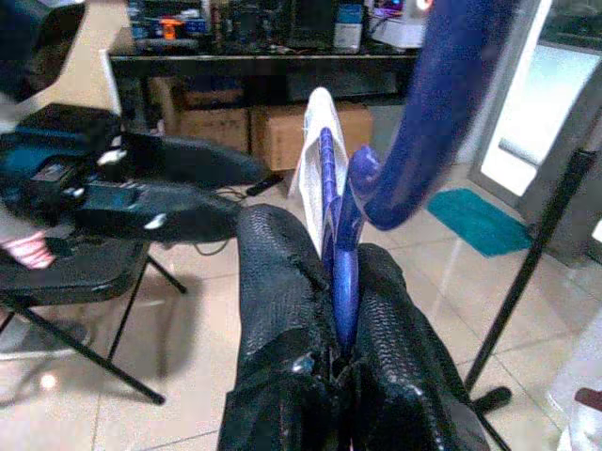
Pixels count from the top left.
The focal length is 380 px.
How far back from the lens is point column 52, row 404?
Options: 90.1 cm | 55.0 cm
90.1 cm

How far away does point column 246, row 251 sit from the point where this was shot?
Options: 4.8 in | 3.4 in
3.4 in

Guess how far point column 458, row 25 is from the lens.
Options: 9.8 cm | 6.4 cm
6.4 cm

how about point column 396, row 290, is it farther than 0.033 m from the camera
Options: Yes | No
Yes

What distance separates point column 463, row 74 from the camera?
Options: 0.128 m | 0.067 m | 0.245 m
0.067 m

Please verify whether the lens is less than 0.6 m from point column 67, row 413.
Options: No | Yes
No

